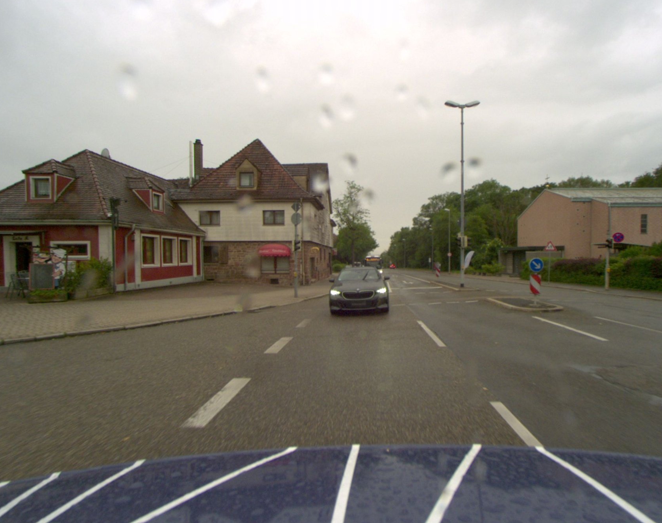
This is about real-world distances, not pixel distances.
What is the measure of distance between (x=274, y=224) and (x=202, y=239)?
17.1 feet

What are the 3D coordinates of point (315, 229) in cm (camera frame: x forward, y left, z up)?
(2780, 110, 247)

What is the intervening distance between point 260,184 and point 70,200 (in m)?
11.8

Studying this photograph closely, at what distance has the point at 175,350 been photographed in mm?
7661

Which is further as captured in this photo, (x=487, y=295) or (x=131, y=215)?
(x=131, y=215)

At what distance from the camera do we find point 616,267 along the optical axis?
2101cm

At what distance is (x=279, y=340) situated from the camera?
8199 mm

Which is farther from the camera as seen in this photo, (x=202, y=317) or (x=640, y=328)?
(x=202, y=317)

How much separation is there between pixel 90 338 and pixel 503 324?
10.6 meters

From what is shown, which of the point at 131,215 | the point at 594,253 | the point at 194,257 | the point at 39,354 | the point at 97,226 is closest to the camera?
the point at 39,354

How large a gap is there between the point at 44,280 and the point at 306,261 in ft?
49.0

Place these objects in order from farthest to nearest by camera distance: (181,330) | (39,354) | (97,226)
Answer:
(97,226), (181,330), (39,354)

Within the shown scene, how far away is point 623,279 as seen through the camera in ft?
65.7

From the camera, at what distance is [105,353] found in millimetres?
7630

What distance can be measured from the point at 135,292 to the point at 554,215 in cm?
4975

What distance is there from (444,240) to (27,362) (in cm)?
6567

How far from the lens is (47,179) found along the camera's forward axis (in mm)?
17847

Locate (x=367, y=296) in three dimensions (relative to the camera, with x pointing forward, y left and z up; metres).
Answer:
(10.63, -1.11, -1.03)

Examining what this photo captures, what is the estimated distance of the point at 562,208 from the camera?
44.7 meters

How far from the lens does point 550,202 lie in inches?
1874

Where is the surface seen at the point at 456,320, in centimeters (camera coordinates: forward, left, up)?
(1026, -371, -172)

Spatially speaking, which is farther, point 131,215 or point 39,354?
point 131,215

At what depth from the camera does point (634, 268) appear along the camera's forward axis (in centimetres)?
1912
